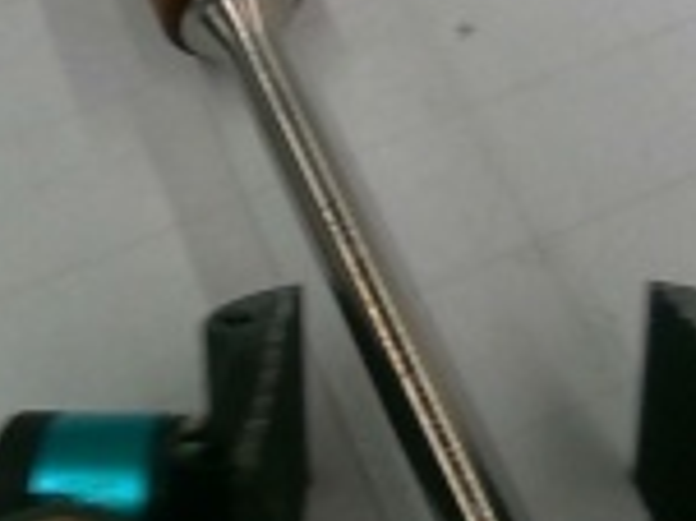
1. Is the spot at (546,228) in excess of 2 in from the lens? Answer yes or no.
yes
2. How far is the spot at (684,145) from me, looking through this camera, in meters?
0.123 m
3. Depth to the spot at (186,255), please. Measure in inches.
4.7 in
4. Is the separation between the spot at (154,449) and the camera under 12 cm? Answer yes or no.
yes
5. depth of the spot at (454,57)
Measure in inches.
5.1 in
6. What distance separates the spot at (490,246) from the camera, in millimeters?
118 mm
